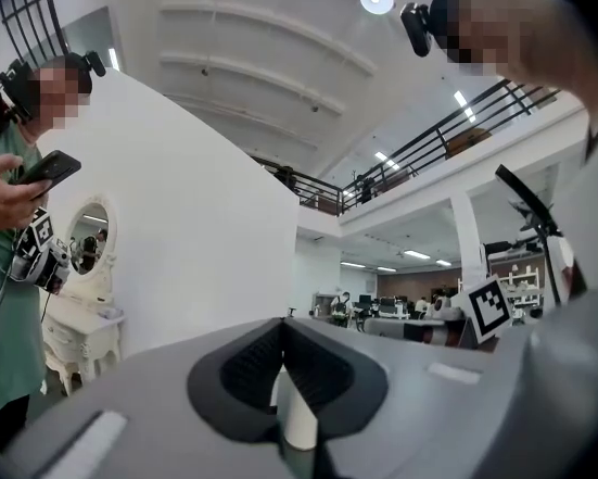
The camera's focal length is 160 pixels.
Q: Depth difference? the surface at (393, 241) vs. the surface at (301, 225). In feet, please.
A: 3.6 feet.
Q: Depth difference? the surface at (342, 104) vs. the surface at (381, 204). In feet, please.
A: 4.2 feet.
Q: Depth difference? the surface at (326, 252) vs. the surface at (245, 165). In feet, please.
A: 11.7 feet.
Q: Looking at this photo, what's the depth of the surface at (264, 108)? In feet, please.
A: 13.7 feet.
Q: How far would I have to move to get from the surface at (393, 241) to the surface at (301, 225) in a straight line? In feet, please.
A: 9.6 feet.
